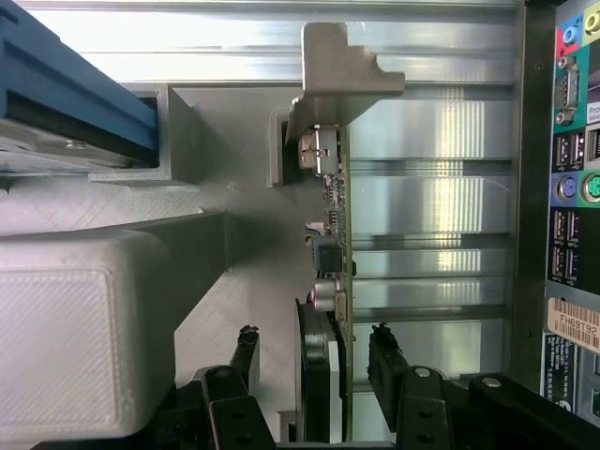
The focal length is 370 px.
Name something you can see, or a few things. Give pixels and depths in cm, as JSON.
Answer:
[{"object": "silver bracket", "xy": [344, 67], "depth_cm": 6.6}]

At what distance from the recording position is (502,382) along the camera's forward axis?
101 mm

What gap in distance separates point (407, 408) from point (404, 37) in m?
0.18

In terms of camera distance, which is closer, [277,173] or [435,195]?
[277,173]

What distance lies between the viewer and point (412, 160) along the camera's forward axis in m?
0.19

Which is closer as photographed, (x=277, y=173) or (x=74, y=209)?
(x=277, y=173)

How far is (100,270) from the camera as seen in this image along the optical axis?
0.05 meters

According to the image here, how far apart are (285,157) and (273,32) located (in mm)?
78

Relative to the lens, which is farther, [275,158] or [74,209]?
[74,209]

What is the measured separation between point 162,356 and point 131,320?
0.49 inches

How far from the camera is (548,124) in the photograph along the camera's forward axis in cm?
17.7

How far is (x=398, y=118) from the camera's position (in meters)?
0.19

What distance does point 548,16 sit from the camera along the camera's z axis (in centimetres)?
17.3

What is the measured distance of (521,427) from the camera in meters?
0.09

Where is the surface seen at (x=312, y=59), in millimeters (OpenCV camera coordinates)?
(2, -30, 66)

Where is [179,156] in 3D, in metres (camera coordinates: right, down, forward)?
(-0.051, -0.031, 0.157)

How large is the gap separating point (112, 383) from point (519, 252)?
0.19 m

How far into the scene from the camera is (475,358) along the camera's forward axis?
0.20 metres
